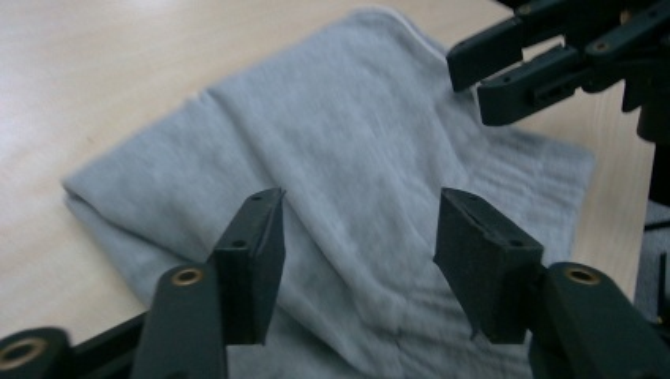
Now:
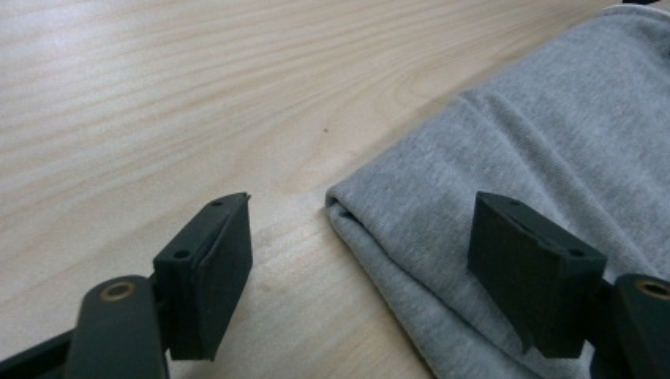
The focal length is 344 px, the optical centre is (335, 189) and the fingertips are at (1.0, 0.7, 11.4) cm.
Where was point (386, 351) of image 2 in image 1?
[110, 298]
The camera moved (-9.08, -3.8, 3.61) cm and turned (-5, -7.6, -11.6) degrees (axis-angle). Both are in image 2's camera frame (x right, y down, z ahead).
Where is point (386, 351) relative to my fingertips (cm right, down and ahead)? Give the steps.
In image 1: (110, 298)
Lens distortion: small
Corrected for the turn = (110, 298) rotated by (5, 7.6, 11.6) degrees = (161, 221)
Disparity in x = 161 − 386 = -225 px
Pixels from centre = 161 − 335 = -174 px
Depth = (focal length × move right − pixels from centre × move ahead) / disparity = (344 × (-9.08) − (-174) × 3.61) / (-225) = (-3123.52 − (-628.14)) / (-225) = -2495.38 / (-225) = 11.1 cm
Right of the camera = (x − centre x) × depth / focal length = (386 − 335) × 11.1 / 344 = 1.6 cm
Down from the camera = (y − centre y) × depth / focal length = (351 − 189) × 11.1 / 344 = 5.2 cm
Offset = (right, down, depth) − fingertips = (1.6, 5.2, 11.1) − (1.0, 0.7, 11.4) = (0.6, 4.5, -0.3) cm
Is that point where the fingertips would close? no
